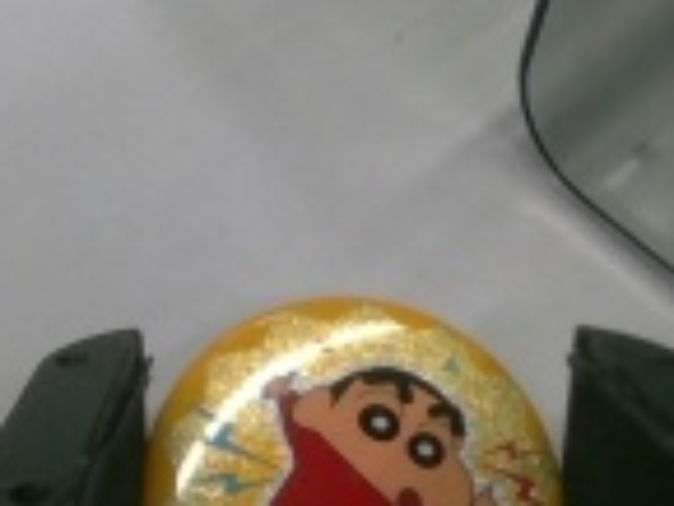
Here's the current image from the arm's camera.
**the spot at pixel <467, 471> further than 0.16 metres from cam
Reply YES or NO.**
NO

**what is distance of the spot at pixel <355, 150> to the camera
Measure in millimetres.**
About 135 millimetres

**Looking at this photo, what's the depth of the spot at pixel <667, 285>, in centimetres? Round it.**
About 13 centimetres

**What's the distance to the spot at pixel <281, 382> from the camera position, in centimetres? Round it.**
About 9 centimetres

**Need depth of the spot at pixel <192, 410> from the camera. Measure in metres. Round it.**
About 0.09 metres

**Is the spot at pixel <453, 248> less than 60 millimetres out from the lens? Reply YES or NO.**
NO

